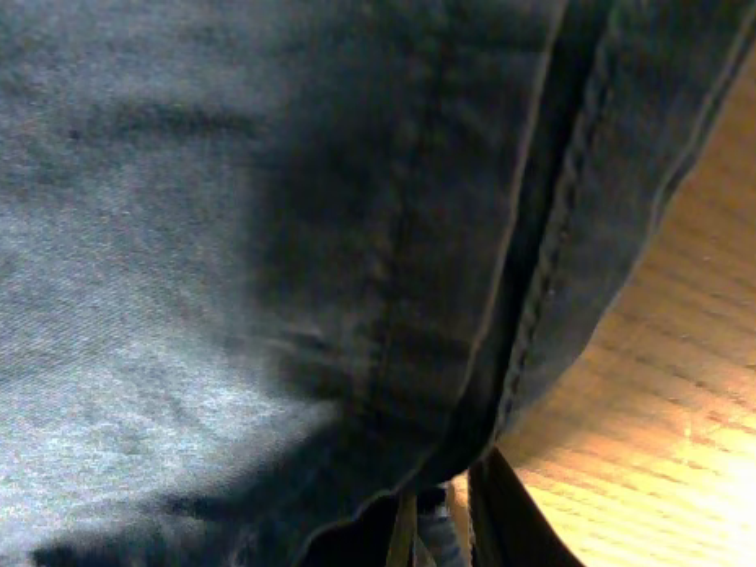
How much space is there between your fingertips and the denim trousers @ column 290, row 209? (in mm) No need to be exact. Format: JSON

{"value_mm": 56}

